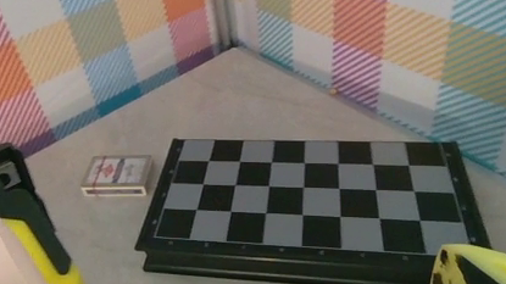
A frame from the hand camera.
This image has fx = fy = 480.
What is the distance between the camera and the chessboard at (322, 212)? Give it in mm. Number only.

520

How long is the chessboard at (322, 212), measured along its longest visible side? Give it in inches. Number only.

13.8

